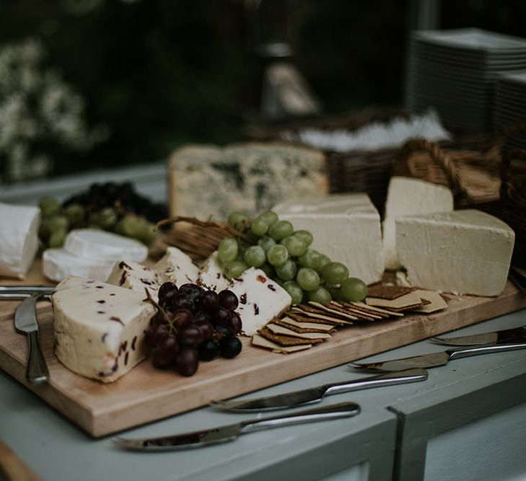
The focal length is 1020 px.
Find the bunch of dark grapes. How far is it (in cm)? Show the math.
Position in the image: (193, 327)
Opposite edges: (147, 347), (237, 306)
Size in pixels = √((237 − 147)² + (347 − 306)²) = 99 px
Actual size ≈ 8.1 cm
Distance from the camera = focal length × actual size / size in pixels = 1020 × 8.1 / 99 = 83.5 cm
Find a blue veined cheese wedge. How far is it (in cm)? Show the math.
Position in the image: (242, 177)
Opposite edges: (169, 186), (327, 170)
Size in pixels = √((327 − 169)² + (186 − 170)²) = 159 px
Actual size ≈ 18.4 cm
Distance from the camera = focal length × actual size / size in pixels = 1020 × 18.4 / 159 = 118.0 cm
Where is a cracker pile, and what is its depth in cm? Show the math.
Position in the image: (341, 316)
Opposite edges: (252, 340), (438, 293)
Size in pixels = √((438 − 252)² + (340 − 293)²) = 192 px
Actual size ≈ 17.2 cm
Distance from the camera = focal length × actual size / size in pixels = 1020 × 17.2 / 192 = 91.4 cm
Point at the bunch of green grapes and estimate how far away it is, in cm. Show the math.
Position in the image: (286, 259)
Opposite edges: (228, 223), (364, 297)
Size in pixels = √((364 − 228)² + (297 − 223)²) = 155 px
Actual size ≈ 14.5 cm
Distance from the camera = focal length × actual size / size in pixels = 1020 × 14.5 / 155 = 95.4 cm
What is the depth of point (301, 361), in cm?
86.6
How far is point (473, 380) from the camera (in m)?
0.872
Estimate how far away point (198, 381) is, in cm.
82.1
